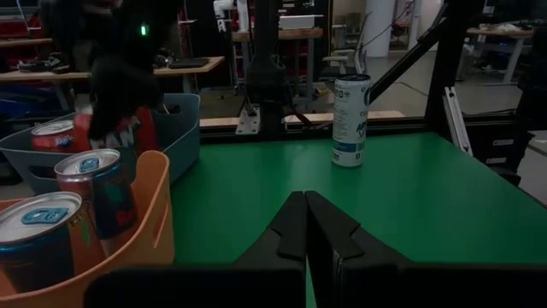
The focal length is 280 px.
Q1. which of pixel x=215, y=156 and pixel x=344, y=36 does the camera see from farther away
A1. pixel x=344, y=36

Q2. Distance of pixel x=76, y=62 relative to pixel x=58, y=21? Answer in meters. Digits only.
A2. 2.560

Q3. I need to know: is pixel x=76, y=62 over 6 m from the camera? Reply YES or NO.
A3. NO.

